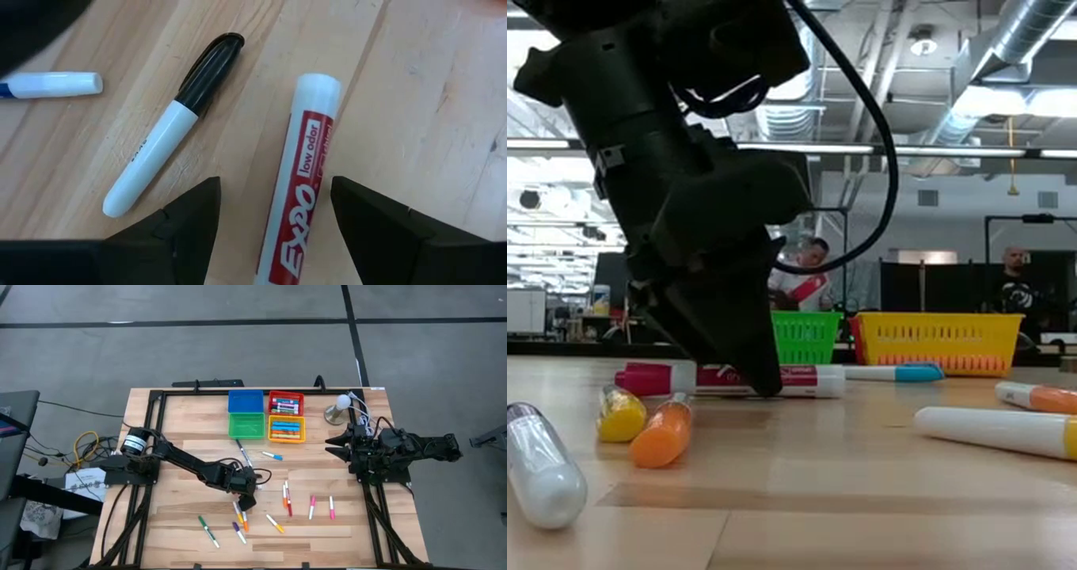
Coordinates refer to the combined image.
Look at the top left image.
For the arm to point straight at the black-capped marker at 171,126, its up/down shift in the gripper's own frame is three centimetres up.
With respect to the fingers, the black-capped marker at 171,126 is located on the left.
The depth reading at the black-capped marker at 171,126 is nine centimetres.
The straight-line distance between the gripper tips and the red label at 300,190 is two centimetres.
